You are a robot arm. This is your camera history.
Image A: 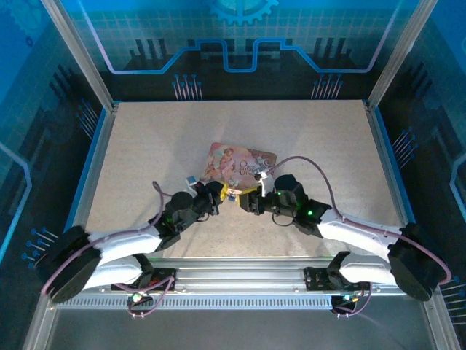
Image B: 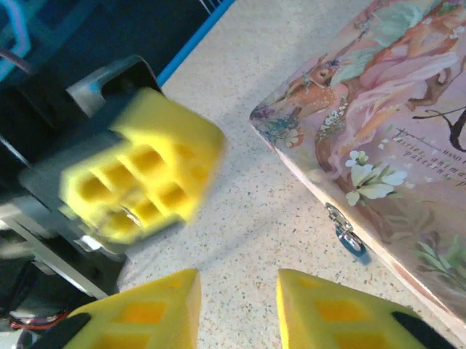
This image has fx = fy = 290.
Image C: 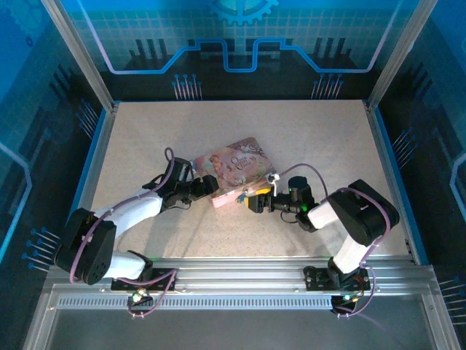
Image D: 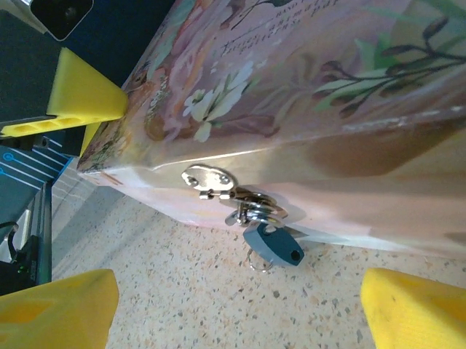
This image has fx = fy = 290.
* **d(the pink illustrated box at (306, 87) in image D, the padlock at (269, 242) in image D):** 0.075m
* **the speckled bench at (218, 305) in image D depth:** 0.162m
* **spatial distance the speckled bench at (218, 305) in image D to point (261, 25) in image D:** 0.143m
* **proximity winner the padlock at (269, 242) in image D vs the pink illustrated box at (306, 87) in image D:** the pink illustrated box
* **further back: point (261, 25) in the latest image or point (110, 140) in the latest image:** point (110, 140) in the latest image
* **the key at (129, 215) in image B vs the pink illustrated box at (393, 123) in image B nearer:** the key
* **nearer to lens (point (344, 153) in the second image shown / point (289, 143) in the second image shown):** point (344, 153) in the second image shown
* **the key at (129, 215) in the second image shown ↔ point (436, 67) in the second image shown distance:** 0.194m
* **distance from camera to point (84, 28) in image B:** 0.556m
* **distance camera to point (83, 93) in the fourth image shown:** 0.146m
